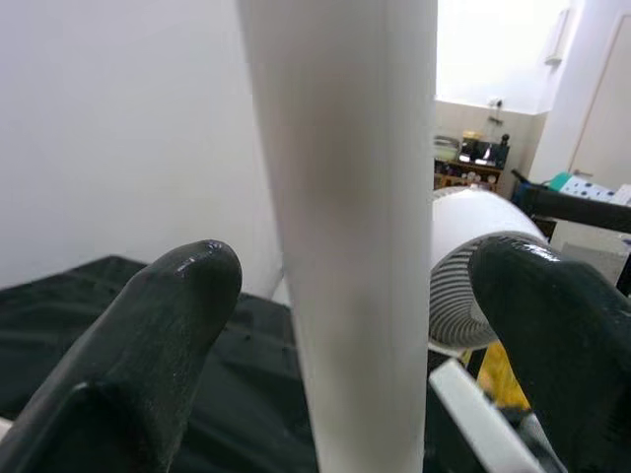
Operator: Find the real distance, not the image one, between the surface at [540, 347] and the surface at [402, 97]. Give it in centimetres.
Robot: around 5.3 cm
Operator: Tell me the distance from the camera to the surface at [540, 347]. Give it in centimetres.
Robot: around 7.4 cm
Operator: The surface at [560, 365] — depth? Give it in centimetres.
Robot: around 6.8 cm
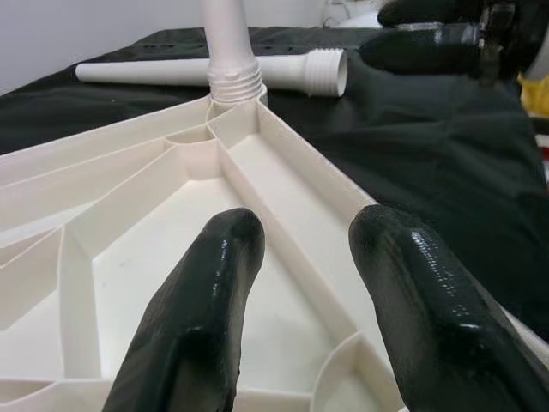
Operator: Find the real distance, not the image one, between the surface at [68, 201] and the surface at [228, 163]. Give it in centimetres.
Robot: around 11.2 cm
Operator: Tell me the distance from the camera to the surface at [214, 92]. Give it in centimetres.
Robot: around 29.6 cm
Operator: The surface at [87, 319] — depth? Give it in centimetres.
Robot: around 16.1 cm
